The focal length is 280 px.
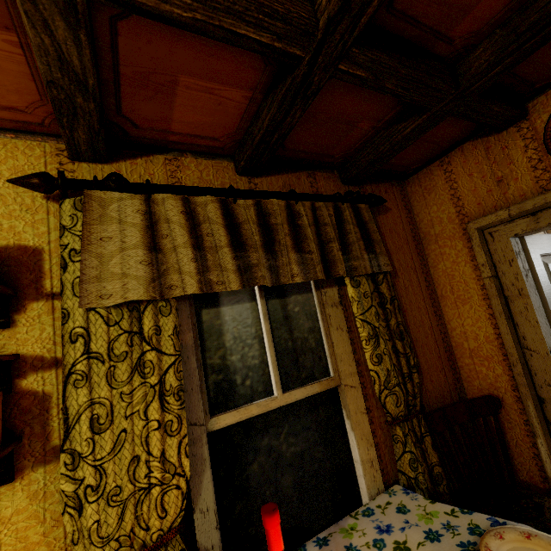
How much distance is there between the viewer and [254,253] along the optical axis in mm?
1373

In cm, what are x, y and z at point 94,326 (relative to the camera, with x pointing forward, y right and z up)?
(105, -69, -19)

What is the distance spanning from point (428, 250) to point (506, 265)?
57 cm

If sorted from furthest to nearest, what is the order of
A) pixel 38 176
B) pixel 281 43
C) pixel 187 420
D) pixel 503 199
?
1. pixel 503 199
2. pixel 187 420
3. pixel 38 176
4. pixel 281 43

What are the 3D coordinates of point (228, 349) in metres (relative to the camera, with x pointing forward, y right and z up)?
(1.50, -0.26, -0.40)

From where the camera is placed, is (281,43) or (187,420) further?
(187,420)

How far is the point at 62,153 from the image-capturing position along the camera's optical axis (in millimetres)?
1311

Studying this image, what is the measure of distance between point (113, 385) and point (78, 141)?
3.45 feet

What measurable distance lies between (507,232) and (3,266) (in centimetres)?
278

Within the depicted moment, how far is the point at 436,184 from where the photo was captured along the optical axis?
2.25 metres

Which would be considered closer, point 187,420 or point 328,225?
point 187,420

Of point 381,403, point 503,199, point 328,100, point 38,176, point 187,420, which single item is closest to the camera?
point 38,176

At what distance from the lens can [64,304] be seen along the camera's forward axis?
1062 mm

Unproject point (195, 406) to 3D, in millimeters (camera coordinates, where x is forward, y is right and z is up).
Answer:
(1300, -376, -619)

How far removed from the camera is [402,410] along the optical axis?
5.42 feet

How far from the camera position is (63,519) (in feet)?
3.06

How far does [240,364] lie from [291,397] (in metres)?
0.35

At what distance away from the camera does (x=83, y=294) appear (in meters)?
1.03

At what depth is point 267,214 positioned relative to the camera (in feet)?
4.92

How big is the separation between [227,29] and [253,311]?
4.07 feet

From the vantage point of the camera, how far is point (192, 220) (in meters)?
1.30

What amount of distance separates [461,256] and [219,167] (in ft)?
6.25

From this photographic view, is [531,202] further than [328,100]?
Yes
